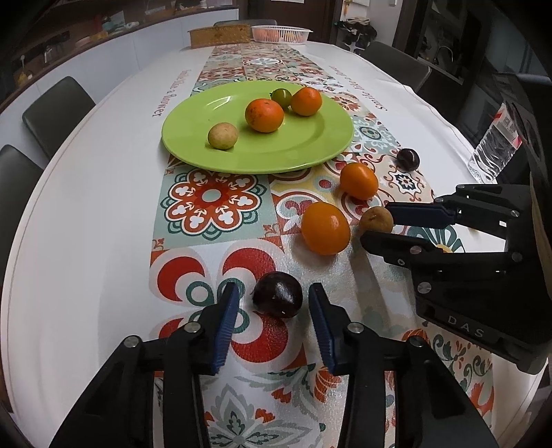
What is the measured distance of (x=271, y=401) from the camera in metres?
0.098

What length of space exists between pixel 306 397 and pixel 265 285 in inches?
2.99

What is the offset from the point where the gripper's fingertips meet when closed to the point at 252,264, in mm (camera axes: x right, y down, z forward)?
(-14, -14, 12)

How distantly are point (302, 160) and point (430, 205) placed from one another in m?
0.108

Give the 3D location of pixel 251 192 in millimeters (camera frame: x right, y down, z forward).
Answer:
(-19, -35, 175)

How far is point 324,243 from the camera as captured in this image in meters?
0.131

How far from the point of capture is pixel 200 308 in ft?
0.412

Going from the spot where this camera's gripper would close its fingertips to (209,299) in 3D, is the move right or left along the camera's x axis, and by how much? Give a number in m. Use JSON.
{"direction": "left", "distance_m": 0.041}

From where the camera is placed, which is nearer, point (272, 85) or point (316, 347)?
point (316, 347)

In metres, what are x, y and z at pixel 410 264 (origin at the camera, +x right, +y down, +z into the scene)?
(0.074, 0.016, 0.096)

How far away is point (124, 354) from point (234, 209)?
12.9 centimetres

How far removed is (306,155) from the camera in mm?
176

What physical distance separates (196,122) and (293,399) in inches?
11.04

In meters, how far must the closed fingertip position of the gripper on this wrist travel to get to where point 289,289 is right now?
0.019

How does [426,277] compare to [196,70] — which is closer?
[426,277]

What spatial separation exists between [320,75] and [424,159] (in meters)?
0.296

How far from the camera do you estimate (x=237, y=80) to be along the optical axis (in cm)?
31.8

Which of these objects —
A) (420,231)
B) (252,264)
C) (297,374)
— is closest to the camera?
(297,374)

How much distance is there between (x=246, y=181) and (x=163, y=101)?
0.874 feet

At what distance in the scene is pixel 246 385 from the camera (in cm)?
10.3

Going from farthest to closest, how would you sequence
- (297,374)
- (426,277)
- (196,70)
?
1. (196,70)
2. (297,374)
3. (426,277)

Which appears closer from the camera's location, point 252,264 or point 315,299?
point 315,299

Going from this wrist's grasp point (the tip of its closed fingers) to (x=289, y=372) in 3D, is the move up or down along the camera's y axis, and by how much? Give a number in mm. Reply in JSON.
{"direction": "down", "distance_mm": 48}

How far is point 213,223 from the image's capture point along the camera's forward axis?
15.8 cm

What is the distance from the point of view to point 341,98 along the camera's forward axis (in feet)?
0.972

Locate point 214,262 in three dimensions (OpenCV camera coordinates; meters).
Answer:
(-0.041, 0.019, 0.142)

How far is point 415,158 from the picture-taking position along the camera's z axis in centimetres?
19.4
